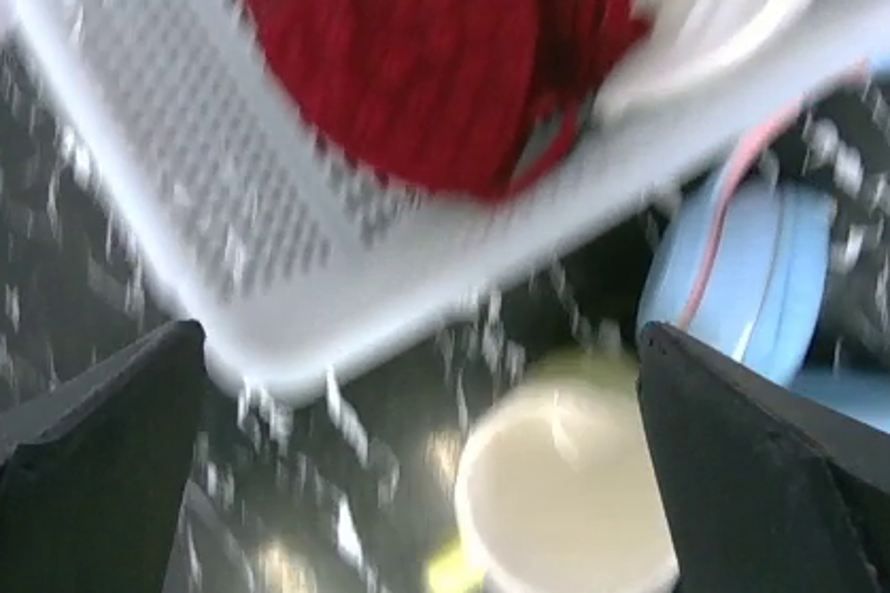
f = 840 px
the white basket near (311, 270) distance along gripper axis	0.158 meters.
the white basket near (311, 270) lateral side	Left.
